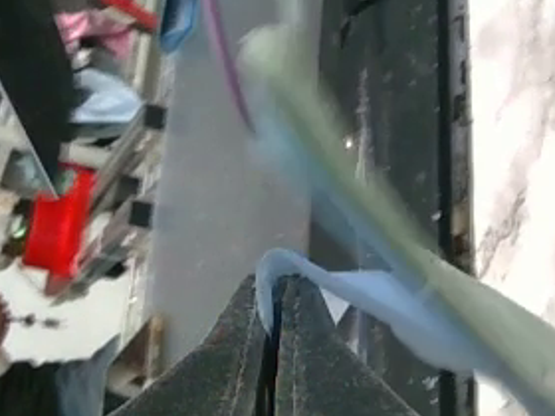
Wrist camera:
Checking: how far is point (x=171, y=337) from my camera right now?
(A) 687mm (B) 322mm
A
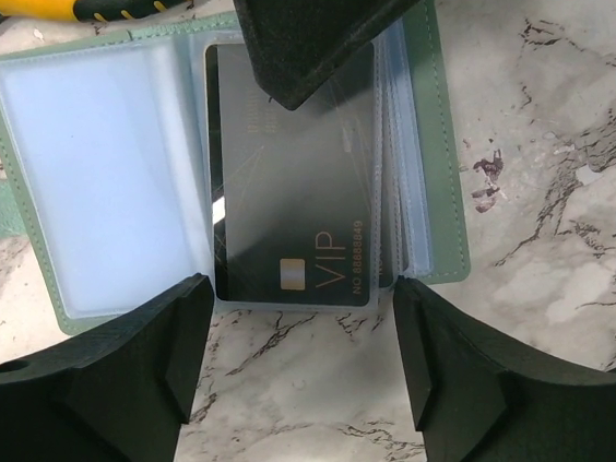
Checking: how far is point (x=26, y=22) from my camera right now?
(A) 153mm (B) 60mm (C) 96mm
A
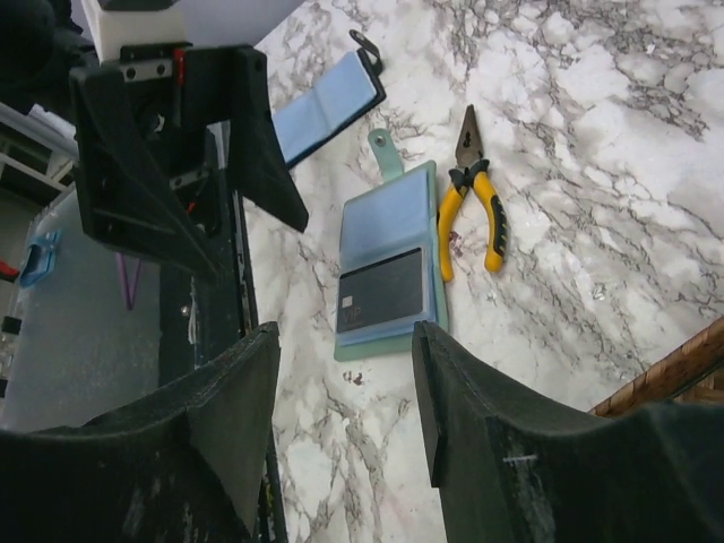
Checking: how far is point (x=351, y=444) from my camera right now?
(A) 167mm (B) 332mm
B
